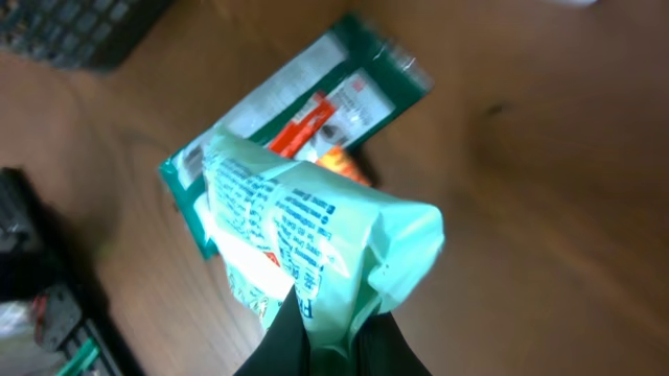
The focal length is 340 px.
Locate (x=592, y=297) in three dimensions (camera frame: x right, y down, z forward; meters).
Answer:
(0.208, 0.088, 0.268)

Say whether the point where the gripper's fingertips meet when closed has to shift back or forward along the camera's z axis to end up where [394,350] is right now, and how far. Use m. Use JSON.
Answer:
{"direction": "back", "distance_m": 0.035}

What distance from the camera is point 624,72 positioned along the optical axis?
11.42 inches

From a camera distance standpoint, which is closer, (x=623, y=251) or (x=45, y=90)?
(x=623, y=251)

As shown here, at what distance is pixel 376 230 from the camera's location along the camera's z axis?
69mm

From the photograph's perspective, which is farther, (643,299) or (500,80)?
(500,80)

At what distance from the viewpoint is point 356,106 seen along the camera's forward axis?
349mm

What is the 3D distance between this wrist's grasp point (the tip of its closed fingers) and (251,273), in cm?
3.2

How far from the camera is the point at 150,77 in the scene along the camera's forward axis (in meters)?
0.478

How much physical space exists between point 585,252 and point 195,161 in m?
0.399

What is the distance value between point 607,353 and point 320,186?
307 millimetres

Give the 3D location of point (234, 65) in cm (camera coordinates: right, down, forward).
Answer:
(-12.3, -15.5, 43.2)

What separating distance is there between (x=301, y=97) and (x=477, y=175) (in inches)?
7.77

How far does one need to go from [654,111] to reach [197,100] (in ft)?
1.557

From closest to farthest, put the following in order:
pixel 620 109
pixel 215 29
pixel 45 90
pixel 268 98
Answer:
1. pixel 620 109
2. pixel 268 98
3. pixel 215 29
4. pixel 45 90

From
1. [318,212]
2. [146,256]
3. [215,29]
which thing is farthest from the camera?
[215,29]

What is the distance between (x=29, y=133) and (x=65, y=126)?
83 mm

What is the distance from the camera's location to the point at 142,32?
19.43 inches

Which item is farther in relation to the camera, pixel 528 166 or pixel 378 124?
pixel 378 124

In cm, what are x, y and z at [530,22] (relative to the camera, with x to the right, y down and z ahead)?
(19.2, -15.8, 32.3)

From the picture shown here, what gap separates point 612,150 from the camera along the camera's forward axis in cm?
28.2

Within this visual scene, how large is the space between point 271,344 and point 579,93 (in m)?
0.350

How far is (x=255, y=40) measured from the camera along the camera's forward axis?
0.429 m

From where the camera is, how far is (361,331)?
0.234ft

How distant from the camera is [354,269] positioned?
0.069 metres

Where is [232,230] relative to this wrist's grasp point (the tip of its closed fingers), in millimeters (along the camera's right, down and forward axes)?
(-32, -21, 15)

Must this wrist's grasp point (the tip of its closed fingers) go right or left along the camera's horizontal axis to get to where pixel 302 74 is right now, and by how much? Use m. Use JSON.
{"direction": "left", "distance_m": 0.032}
